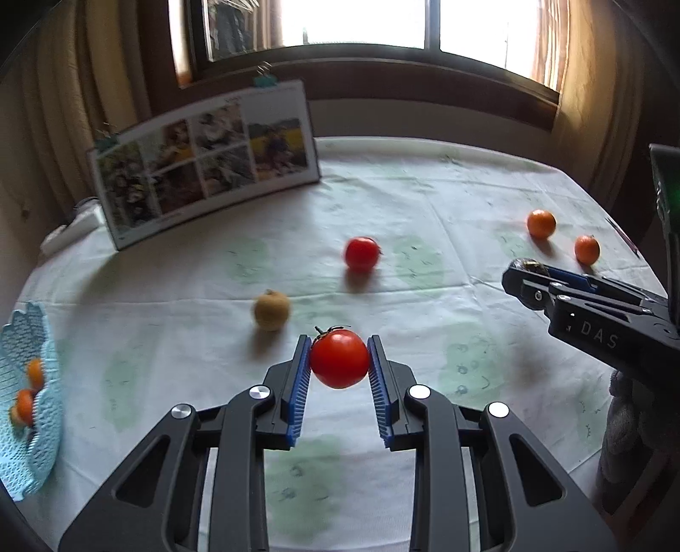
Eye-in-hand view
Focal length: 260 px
If this photo were mirrored horizontally, which would appear on the left, the small red tomato at (338, 355) or the orange at (542, 223)?
A) the orange B) the small red tomato
A
Which way should the orange at (542, 223) be pushed to move it toward the nearest side edge of the photo, left or right?
A) right B) left
A
